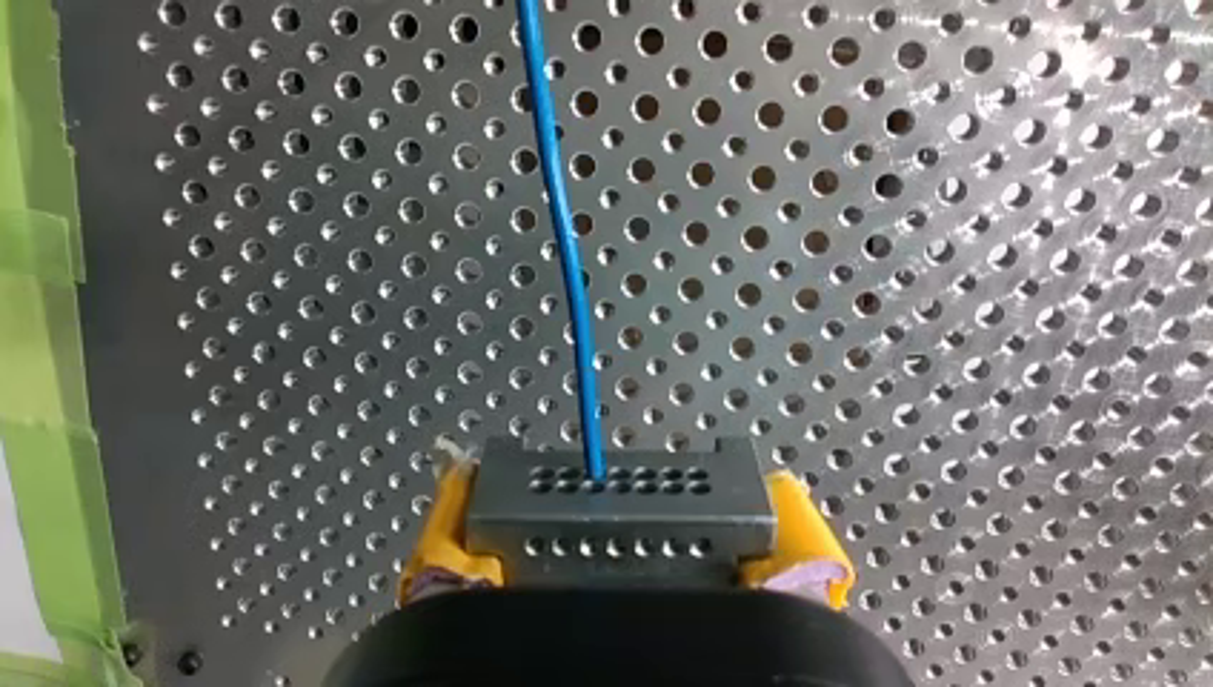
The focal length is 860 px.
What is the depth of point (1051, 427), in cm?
30.4
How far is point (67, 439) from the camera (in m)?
0.36
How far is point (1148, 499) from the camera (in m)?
0.31
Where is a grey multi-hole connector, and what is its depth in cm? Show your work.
Location: (659, 525)
Edge pixels: (470, 512), (770, 512)
Apparent span = 770 - 470 = 300 px
Physical span ≈ 4.3 cm
Distance from the camera = focal length × physical span / apparent span = 860 × 4.3 / 300 = 12.3 cm
